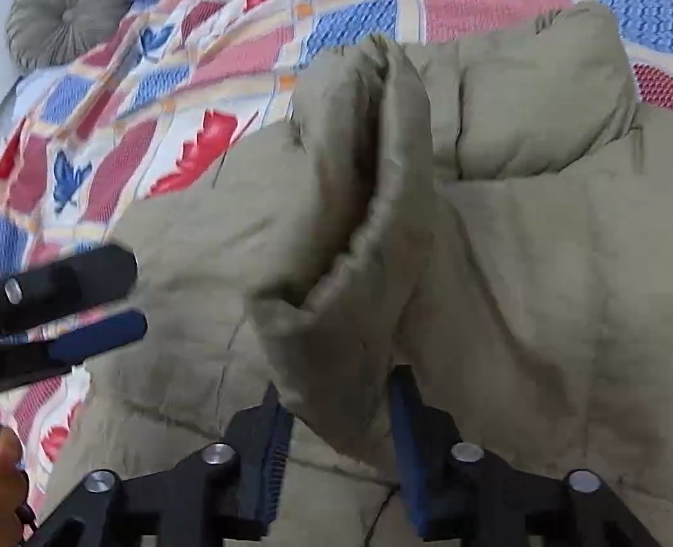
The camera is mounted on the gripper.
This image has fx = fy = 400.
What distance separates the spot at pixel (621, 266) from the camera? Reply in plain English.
The estimated depth of the spot at pixel (621, 266) from the camera is 6 inches.
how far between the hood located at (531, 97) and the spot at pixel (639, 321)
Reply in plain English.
The Euclidean distance from the hood located at (531, 97) to the spot at pixel (639, 321) measures 5 inches.
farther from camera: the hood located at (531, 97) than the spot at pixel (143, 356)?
No.
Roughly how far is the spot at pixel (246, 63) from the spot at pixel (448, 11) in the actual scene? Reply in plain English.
Straight-line distance, the spot at pixel (246, 63) to the spot at pixel (448, 11): 9 inches.
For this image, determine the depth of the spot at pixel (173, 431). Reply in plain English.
From the viewpoint of this photo, the spot at pixel (173, 431) is 9 inches away.
